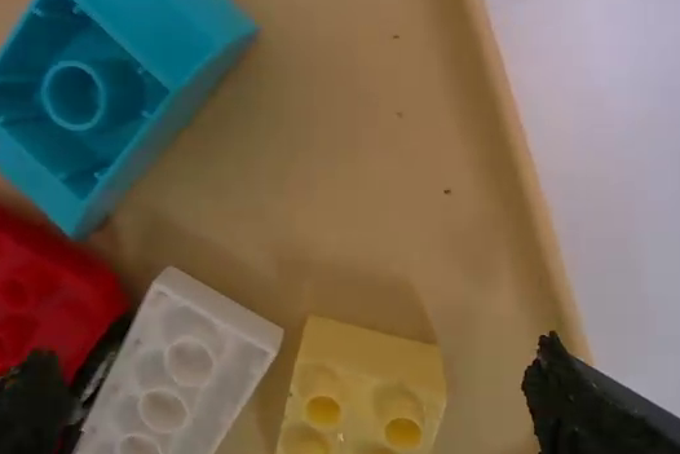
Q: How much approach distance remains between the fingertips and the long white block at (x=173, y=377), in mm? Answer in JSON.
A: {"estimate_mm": 17}
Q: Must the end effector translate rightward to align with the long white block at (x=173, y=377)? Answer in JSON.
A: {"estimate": false}
